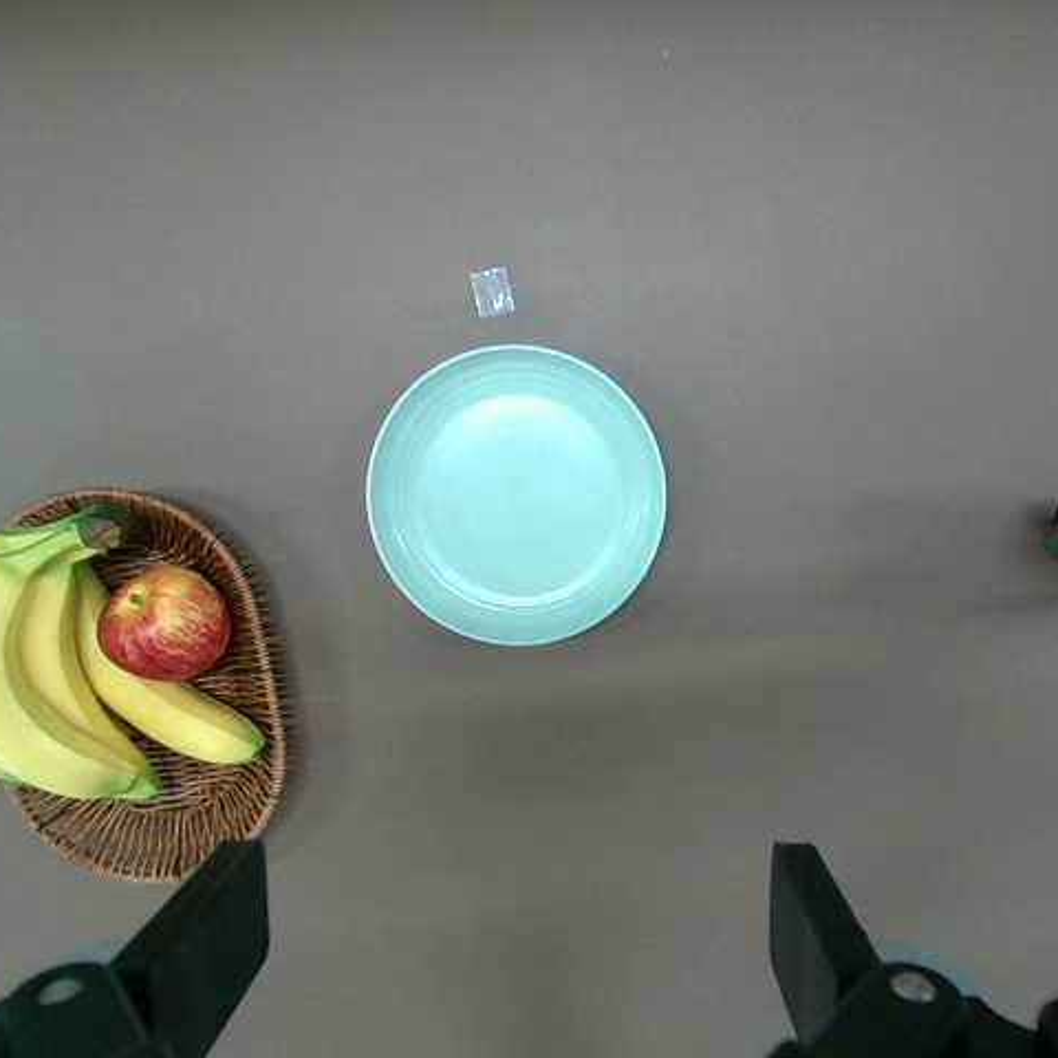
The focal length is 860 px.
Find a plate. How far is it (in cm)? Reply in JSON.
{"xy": [516, 474], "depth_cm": 57.7}
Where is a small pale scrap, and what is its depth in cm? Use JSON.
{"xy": [492, 292], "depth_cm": 56.3}
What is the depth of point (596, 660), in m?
0.599
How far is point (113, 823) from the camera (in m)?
0.616
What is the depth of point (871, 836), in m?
0.611
